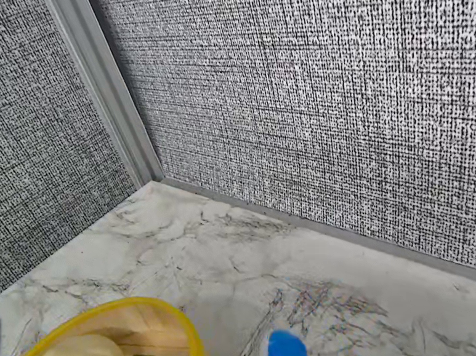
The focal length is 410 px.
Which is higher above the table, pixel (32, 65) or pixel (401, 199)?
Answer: pixel (32, 65)
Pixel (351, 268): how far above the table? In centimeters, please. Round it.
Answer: 0
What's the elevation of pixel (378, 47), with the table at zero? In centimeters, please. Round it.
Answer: 19
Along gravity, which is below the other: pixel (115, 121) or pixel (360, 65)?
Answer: pixel (115, 121)
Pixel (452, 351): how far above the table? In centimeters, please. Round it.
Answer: 0
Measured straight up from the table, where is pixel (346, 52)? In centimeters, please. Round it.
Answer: 19
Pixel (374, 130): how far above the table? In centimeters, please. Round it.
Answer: 12
